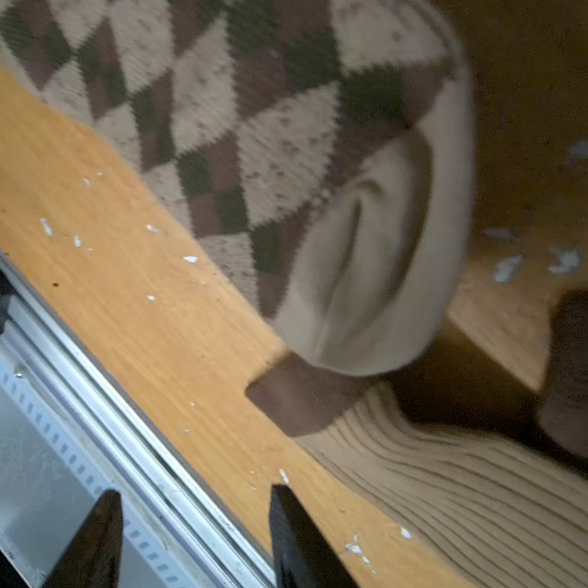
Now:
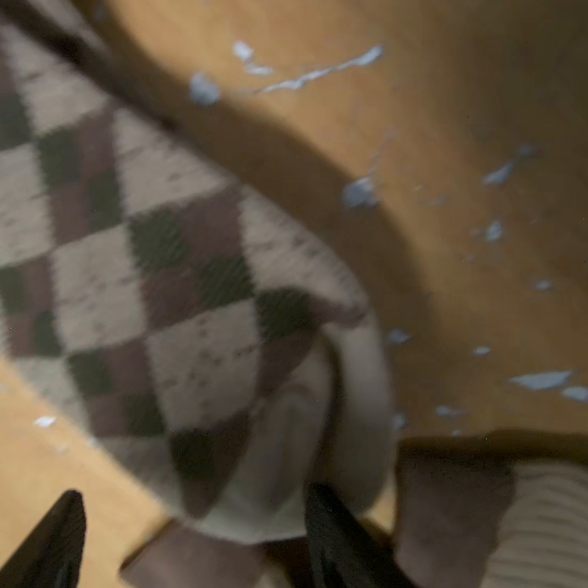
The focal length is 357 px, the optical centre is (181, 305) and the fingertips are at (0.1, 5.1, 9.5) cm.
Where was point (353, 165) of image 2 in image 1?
out of view
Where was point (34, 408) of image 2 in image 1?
[183, 248]
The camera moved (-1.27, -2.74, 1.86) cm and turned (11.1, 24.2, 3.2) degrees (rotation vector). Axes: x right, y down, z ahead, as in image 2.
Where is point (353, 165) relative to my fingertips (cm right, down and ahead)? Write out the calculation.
Match in image 1: out of view, so can't triangulate
Depth by eye ~ 9.5 cm
Right of the camera ~ 4.6 cm
Down from the camera ~ -3.5 cm
From the fingertips = (right, down, depth) - fingertips = (4.6, -3.5, 9.5) - (0.1, 5.1, 9.5) = (4.5, -8.6, 0.0) cm
Between the fingers? no
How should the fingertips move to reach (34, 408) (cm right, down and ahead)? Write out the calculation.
Match in image 1: (183, 248)
Lens distortion: small, but non-square pixels can throw off triangulation
Depth by eye ~ 13.1 cm
Right of the camera ~ -5.4 cm
Down from the camera ~ 3.5 cm
From the fingertips = (right, down, depth) - fingertips = (-5.4, 3.5, 13.1) - (0.1, 5.1, 9.5) = (-5.5, -1.6, 3.6) cm
Between the fingers? no
